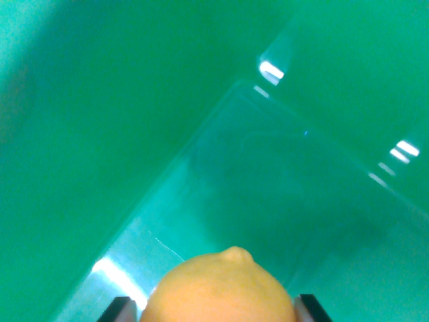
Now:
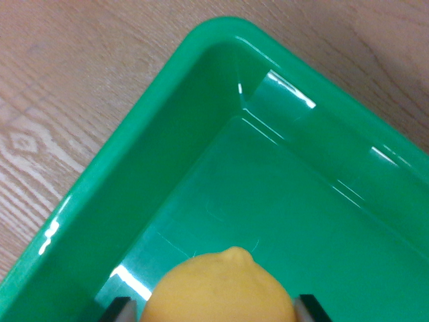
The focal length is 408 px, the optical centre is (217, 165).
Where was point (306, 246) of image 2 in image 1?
[350, 290]
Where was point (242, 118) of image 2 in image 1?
[251, 84]
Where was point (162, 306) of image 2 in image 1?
moved
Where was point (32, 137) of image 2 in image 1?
out of view
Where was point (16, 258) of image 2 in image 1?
out of view
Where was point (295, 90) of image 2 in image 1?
out of view
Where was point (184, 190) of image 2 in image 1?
[157, 199]
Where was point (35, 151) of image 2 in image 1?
out of view
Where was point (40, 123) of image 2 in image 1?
out of view
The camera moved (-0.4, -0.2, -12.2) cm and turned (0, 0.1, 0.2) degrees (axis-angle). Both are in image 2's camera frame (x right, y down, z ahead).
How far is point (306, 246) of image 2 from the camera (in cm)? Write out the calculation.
Same point in image 1: (350, 290)
Lens distortion: small
Corrected for the turn = (350, 290) rotated by (0, -0.1, -0.2) degrees = (350, 289)
Disparity in x = 350 - 306 = 44 px
Pixels from centre = 350 - 217 = 133 px
Depth = (focal length × move right - pixels from centre × move ahead) / disparity = (408 × (-0.4) - 133 × (-12.2)) / 44 = (-163.2 - (-1622.6)) / 44 = 1459.4 / 44 = 33.2 cm
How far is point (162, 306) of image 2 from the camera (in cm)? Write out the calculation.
Same point in image 1: it moved, so can't triangulate
Depth by eye ≈ 12.8 cm
